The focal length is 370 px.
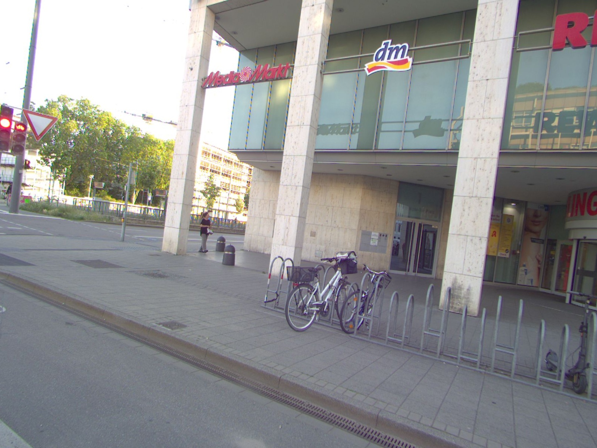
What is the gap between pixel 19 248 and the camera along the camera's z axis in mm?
10273

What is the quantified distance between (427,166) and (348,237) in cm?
497

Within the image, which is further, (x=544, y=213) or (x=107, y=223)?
(x=107, y=223)

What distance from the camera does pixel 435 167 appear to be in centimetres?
1342

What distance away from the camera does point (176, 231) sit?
13.9 meters

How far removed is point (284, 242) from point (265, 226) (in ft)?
24.7

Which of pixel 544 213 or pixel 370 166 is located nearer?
pixel 370 166

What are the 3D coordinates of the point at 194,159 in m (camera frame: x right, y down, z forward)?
(-4.03, -2.39, 14.14)

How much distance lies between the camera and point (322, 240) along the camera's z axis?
57.8 ft

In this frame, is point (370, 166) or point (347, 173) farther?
point (347, 173)

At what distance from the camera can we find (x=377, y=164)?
1423 centimetres

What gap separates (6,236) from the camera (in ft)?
42.7

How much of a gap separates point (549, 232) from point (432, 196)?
18.7 ft

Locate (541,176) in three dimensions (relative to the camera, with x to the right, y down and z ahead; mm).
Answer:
(8122, -1531, 12794)

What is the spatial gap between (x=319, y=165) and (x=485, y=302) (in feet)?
26.2

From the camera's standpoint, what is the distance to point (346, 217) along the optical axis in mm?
17205

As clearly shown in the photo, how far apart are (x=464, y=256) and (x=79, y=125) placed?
88.1 metres

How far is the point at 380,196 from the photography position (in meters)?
17.1

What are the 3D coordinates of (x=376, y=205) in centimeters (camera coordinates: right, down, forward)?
(356, -79, 1710)

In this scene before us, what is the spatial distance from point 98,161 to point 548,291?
7941 cm

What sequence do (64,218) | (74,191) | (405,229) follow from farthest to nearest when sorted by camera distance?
1. (74,191)
2. (405,229)
3. (64,218)

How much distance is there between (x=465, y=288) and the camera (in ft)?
29.6

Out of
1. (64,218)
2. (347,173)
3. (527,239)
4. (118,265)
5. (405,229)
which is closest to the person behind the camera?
(118,265)
